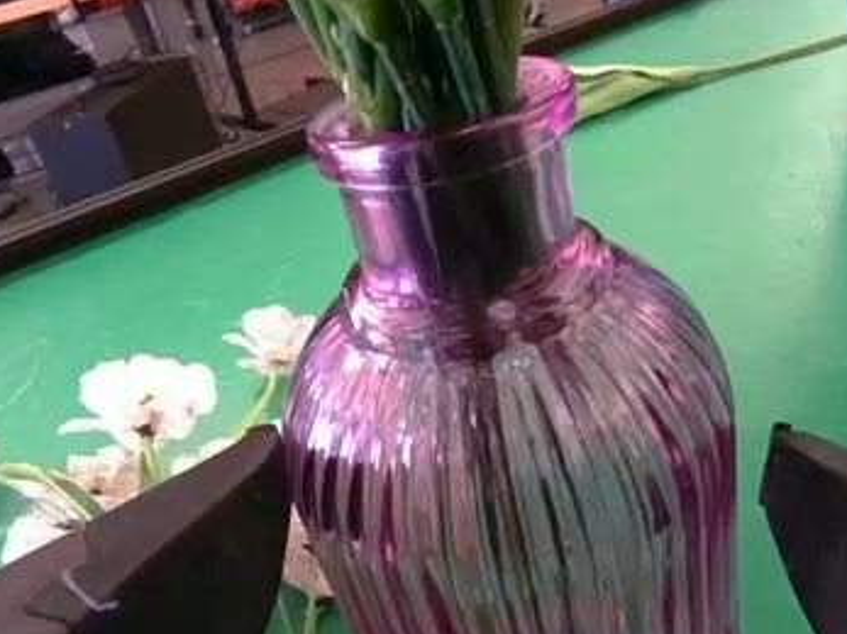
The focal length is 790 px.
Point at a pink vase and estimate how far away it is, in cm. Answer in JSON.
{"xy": [508, 435], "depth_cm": 8.8}
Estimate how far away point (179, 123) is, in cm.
250.8
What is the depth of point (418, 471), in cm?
9.0
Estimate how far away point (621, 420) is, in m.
0.089
